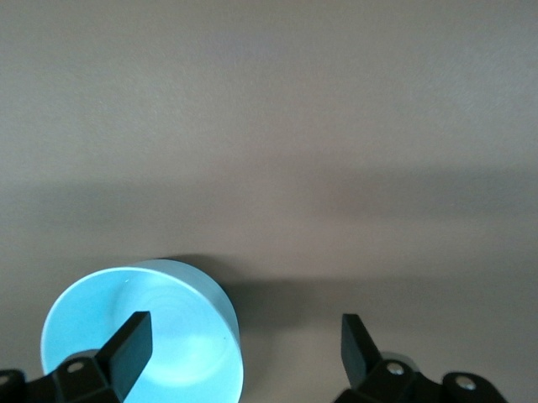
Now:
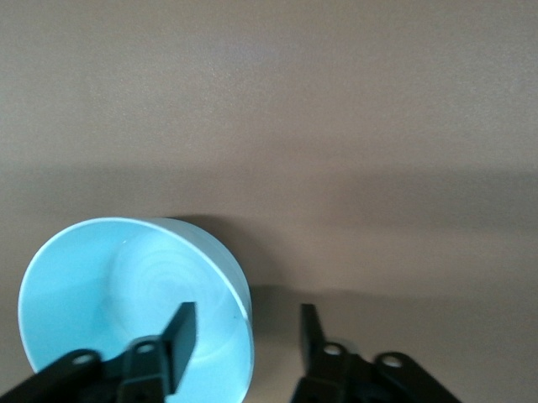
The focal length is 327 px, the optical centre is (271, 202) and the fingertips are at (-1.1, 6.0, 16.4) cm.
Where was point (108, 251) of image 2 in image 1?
[113, 290]
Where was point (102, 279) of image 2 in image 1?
[110, 312]
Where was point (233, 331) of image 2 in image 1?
[224, 350]
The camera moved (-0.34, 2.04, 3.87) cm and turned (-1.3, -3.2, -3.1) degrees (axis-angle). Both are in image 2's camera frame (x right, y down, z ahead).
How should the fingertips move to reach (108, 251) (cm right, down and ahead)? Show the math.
In image 1: (113, 290)
Lens distortion: small
With the camera's turn undone = (113, 290) rotated by (1.3, 3.2, 3.1) degrees = (132, 272)
Disparity in x = 132 - 108 = 24 px
Pixels from centre = 132 - 271 = -139 px
Depth = (focal length × move right - pixels from centre × move ahead) / disparity = (327 × (-0.34) - (-139) × 3.87) / 24 = (-111.18 - (-537.93)) / 24 = 426.75 / 24 = 17.8 cm
Right of the camera = (x - centre x) × depth / focal length = (108 - 271) × 17.8 / 327 = -8.9 cm
Down from the camera = (y - centre y) × depth / focal length = (251 - 202) × 17.8 / 327 = 2.7 cm
Offset = (right, down, depth) - fingertips = (-8.9, 2.7, 17.8) - (-1.1, 6.0, 16.4) = (-7.8, -3.3, 1.4) cm
Would the fingertips close on that exact spot? no
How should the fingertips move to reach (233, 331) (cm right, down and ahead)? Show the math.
In image 1: (224, 350)
Lens distortion: small
With the camera's turn undone = (224, 350) rotated by (1.3, 3.2, 3.1) degrees = (235, 338)
Disparity in y = 338 - 331 = 7 px, too small to triangulate
Estimated depth ≈ 18.4 cm
Right of the camera = (x - centre x) × depth / focal length = (233 - 271) × 18.4 / 327 = -2.1 cm
Down from the camera = (y - centre y) × depth / focal length = (331 - 202) × 18.4 / 327 = 7.3 cm
Offset = (right, down, depth) - fingertips = (-2.1, 7.3, 18.4) - (-1.1, 6.0, 16.4) = (-1.0, 1.3, 2.0) cm
Would the fingertips close on that exact spot? no
